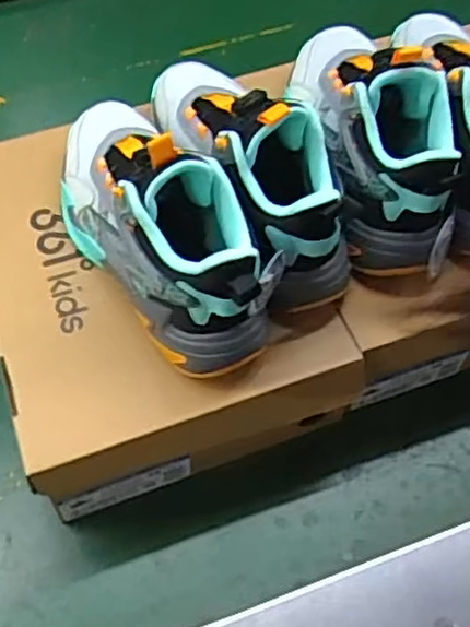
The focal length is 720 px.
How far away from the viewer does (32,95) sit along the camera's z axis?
870 mm

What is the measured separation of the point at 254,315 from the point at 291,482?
0.184 metres

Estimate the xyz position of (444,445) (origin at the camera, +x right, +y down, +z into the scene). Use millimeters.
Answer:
(174, 108, 638)

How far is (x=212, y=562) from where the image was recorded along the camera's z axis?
1.883 ft

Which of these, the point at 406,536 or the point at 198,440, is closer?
the point at 198,440

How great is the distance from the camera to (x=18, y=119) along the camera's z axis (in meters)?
0.863

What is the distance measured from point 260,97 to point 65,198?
0.608ft

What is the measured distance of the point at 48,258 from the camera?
0.578 meters

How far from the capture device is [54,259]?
57.9cm

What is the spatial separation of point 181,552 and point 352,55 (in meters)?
0.441

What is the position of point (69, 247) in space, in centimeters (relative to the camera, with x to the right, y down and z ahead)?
(-13.6, -5.4, 58.5)

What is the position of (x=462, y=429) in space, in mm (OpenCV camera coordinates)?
(192, 97, 645)

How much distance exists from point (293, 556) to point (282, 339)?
169mm

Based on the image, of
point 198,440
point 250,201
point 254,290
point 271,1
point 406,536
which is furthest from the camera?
point 271,1

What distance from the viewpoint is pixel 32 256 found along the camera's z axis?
1.902ft

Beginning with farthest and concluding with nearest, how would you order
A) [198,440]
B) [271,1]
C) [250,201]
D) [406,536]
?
[271,1]
[406,536]
[198,440]
[250,201]

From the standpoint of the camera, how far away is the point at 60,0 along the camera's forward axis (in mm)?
976

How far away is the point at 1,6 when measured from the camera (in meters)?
0.958

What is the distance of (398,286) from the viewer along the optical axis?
0.574 meters

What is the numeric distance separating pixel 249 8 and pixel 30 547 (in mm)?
849

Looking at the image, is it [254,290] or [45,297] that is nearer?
[254,290]

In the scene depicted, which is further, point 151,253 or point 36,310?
point 36,310

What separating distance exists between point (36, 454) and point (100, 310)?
0.393 ft
